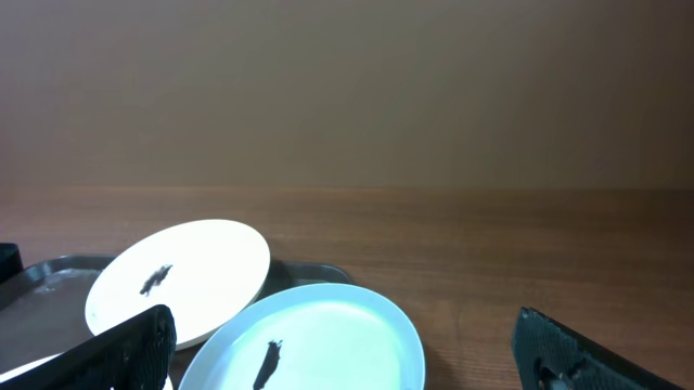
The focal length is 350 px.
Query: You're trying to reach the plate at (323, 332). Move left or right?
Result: Left.
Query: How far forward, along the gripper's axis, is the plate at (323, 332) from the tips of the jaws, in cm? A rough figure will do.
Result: 16 cm.
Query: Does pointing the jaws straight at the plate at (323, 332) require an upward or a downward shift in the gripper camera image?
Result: Down.
